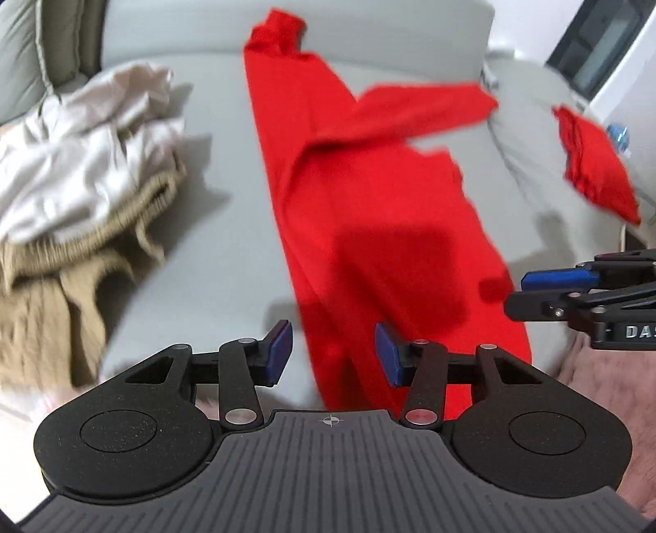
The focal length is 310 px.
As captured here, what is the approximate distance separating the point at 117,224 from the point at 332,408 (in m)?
0.190

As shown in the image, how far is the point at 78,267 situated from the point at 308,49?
566 mm

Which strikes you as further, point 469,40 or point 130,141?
point 469,40

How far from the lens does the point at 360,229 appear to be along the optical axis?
0.267 m

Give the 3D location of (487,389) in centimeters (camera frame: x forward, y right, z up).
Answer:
(6.9, 4.1, -3.5)

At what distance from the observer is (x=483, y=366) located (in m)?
0.080

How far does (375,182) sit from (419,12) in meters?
0.482

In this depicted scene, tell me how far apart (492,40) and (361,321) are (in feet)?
2.916

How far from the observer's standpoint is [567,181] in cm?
40.6

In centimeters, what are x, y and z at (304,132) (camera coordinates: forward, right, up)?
(34.7, -3.5, 15.5)

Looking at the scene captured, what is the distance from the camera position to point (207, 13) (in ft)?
1.360

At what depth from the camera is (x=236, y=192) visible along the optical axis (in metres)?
0.278

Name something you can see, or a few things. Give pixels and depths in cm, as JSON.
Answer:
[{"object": "grey sofa seat", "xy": [229, 229], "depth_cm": 24.9}, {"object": "red long-sleeved garment", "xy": [369, 212], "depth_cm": 28.3}]

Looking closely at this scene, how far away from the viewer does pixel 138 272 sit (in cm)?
19.5

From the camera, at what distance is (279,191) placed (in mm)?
279

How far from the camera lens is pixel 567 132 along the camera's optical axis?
43.1 centimetres

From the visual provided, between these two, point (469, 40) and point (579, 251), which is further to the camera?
point (469, 40)

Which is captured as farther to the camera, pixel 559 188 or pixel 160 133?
pixel 559 188
